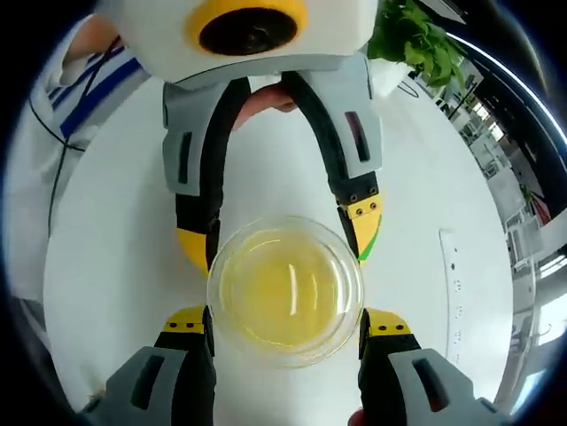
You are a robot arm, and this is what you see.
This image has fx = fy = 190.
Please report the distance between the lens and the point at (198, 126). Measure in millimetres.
74 millimetres
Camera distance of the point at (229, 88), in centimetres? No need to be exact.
7 centimetres
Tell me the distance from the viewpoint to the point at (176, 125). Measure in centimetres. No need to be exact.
7 centimetres
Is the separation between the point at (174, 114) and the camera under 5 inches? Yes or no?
yes
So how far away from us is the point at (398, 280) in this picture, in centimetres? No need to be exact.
17 centimetres
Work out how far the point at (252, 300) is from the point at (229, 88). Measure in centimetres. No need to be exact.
13 centimetres
